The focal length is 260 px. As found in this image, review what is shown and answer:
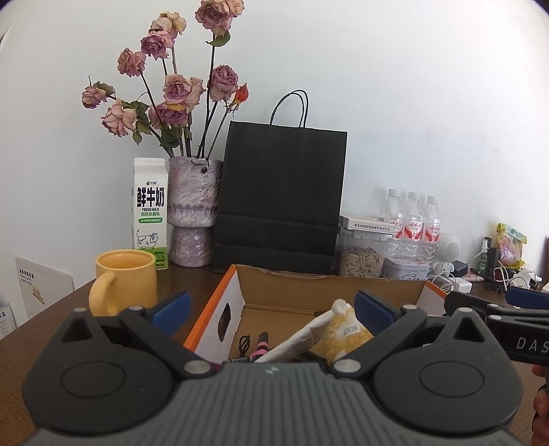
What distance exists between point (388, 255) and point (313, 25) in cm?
66.5

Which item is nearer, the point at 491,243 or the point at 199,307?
the point at 199,307

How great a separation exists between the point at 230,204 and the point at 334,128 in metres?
0.323

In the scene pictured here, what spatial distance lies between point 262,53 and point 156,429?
73.8 cm

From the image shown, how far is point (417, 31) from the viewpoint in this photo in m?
0.536

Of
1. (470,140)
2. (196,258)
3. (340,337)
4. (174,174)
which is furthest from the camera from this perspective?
(470,140)

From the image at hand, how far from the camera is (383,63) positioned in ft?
1.852

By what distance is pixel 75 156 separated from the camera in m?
0.613

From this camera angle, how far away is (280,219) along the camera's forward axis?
20.59 inches

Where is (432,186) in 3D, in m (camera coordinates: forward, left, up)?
(0.614, -0.448, 0.121)

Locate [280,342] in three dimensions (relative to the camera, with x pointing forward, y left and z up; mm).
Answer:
(308, -10, -145)

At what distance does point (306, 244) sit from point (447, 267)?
1.429ft

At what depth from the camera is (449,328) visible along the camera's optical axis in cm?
7.1

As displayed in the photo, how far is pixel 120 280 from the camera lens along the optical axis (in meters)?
0.287

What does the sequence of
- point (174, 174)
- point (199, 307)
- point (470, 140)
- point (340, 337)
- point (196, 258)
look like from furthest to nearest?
point (470, 140) → point (196, 258) → point (174, 174) → point (199, 307) → point (340, 337)

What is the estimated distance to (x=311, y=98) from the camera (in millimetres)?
587

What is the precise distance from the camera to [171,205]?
1.675ft

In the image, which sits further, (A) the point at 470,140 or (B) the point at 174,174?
(A) the point at 470,140

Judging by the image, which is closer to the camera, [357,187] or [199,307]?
[199,307]

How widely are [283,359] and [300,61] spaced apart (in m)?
0.672

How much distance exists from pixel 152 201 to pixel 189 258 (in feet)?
0.496

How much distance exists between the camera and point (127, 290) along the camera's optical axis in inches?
11.59

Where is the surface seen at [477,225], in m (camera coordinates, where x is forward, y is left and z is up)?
(0.628, -0.652, 0.011)
